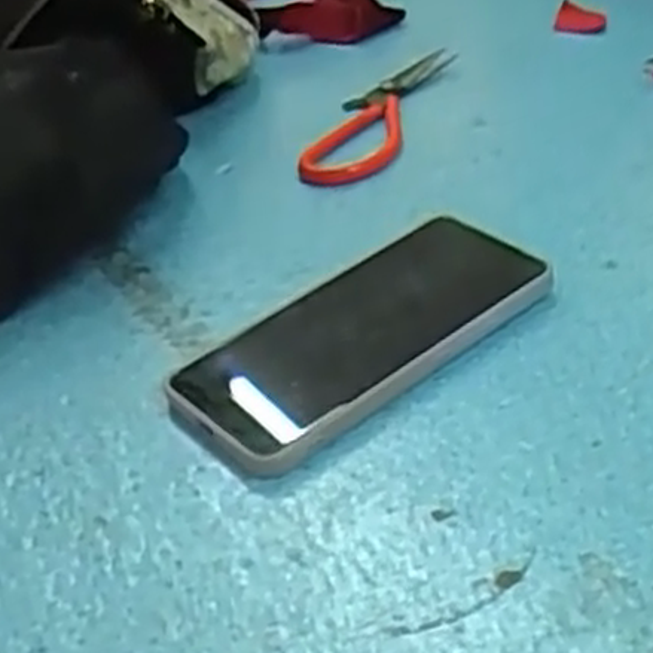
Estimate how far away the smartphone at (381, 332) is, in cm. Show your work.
Opposite edges: (198, 444), (518, 248)
Real span parallel to the image plane ≈ 16.1 cm
Span in pixels = sqrt((518 - 198)^2 + (444 - 248)^2) = 375 px
Focal length ≈ 1130 px
Distance from the camera = focal length * real span / span in pixels = 1130 * 16.1 / 375 = 48.5 cm
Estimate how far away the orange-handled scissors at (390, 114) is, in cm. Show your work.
Opposite edges: (439, 49), (321, 187)
Real span parallel to the image plane ≈ 10.6 cm
Span in pixels = sqrt((439 - 321)^2 + (187 - 49)^2) = 182 px
Distance from the camera = focal length * real span / span in pixels = 1130 * 10.6 / 182 = 65.8 cm
